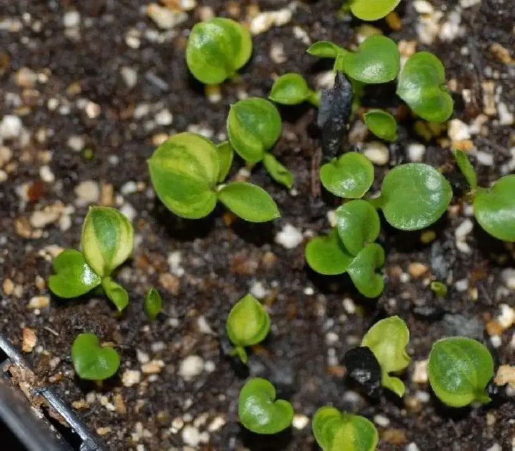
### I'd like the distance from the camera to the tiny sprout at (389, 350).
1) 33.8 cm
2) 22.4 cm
2) 22.4 cm

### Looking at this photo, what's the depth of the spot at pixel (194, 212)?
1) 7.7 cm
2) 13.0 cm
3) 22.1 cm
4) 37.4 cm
3) 22.1 cm

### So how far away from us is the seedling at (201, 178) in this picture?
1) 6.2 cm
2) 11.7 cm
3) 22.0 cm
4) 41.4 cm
3) 22.0 cm

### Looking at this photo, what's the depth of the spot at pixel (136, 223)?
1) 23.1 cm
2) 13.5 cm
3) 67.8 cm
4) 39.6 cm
1) 23.1 cm

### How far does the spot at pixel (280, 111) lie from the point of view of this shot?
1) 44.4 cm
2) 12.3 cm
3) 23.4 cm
3) 23.4 cm

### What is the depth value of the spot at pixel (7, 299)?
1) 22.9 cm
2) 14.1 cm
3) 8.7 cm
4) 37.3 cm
1) 22.9 cm

